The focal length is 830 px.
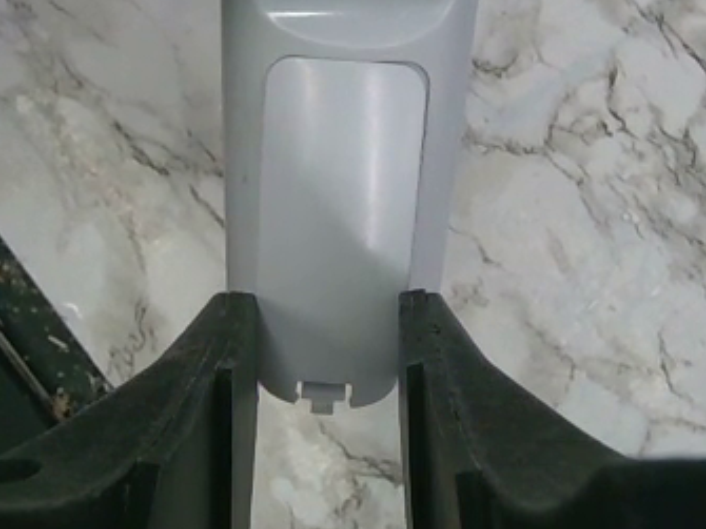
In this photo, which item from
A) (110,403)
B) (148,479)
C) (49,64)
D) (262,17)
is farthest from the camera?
(49,64)

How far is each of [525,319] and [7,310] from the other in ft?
0.708

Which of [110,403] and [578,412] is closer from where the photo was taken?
[110,403]

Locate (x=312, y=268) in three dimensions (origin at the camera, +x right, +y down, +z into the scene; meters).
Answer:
(-0.007, 0.001, 0.145)

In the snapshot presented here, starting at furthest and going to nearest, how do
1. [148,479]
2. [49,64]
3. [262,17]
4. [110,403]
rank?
[49,64] → [262,17] → [110,403] → [148,479]

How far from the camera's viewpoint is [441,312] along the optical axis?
12.8 centimetres

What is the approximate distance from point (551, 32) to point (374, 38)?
8.59 inches

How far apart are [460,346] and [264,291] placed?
4.7 centimetres

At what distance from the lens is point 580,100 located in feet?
1.094

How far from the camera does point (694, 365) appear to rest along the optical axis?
13.62 inches

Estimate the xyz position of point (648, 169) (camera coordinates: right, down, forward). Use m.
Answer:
(0.122, -0.039, 0.337)

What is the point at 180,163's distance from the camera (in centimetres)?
33.8

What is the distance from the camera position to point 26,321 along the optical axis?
1.145 ft

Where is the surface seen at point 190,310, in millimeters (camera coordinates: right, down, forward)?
(-67, 19, 345)

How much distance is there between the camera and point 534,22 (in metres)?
0.330

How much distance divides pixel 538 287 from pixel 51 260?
0.660 feet

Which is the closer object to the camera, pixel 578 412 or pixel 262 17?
pixel 262 17

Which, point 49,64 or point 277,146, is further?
point 49,64

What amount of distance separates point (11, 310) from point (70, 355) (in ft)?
0.101

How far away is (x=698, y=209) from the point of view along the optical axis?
33.8cm

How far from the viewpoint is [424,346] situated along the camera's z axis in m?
0.111

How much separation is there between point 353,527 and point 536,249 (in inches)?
5.48

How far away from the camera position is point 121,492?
65 mm
